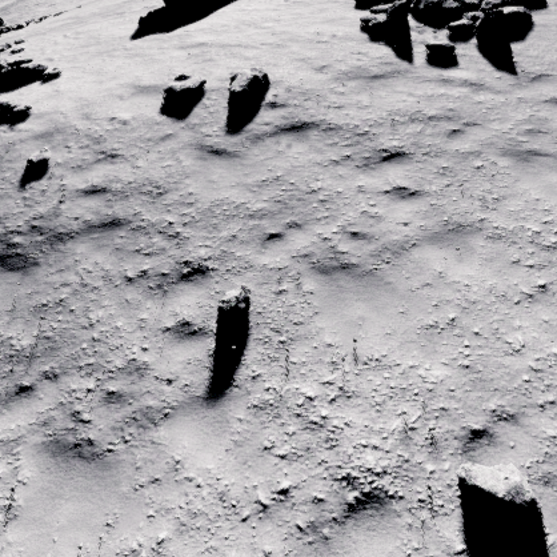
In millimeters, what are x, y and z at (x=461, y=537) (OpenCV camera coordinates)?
(1762, 2478, 3992)

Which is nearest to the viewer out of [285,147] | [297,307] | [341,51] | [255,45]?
[297,307]

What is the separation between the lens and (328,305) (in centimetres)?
598

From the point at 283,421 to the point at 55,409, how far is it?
3095 millimetres

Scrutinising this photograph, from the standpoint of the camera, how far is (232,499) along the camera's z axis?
4613 mm

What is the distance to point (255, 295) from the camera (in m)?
6.35

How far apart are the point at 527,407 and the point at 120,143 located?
29.7 feet

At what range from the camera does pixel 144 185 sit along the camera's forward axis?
8.39m

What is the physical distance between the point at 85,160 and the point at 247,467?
24.4ft

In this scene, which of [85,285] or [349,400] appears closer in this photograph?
[349,400]

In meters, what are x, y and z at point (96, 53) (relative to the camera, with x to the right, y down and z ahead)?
(-5.69, -7.10, 13.80)

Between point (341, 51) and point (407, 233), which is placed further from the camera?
point (341, 51)

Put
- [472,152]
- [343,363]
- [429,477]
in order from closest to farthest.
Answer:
[429,477] < [343,363] < [472,152]

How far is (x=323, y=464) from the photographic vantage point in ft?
15.2

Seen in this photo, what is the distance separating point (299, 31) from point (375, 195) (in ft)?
24.7

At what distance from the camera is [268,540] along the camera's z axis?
14.0 ft

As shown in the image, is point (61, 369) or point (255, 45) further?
point (255, 45)

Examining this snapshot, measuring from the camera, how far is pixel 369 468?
14.8 ft

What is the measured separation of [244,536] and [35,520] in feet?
7.92

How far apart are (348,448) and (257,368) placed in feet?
5.10

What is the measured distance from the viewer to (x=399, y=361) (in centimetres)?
526

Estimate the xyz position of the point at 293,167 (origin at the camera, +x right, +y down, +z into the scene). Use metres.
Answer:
(0.31, -2.10, 8.01)

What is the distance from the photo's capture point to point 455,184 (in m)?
7.10
